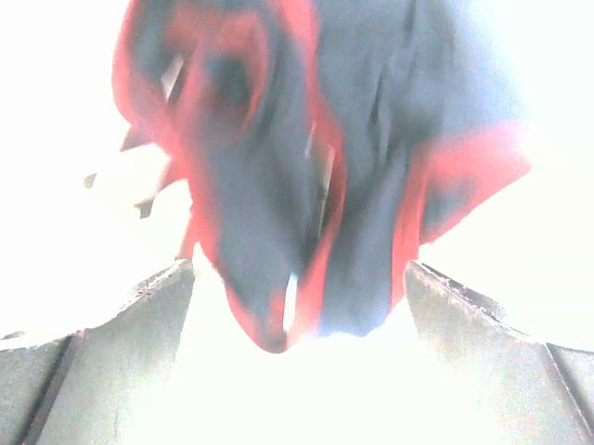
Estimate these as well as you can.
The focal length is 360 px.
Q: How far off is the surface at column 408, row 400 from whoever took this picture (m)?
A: 0.341 m
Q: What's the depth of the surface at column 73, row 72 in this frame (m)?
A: 0.355 m
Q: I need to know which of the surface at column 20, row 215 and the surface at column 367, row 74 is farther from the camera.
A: the surface at column 20, row 215
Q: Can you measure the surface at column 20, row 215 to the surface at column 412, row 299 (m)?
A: 0.411 m
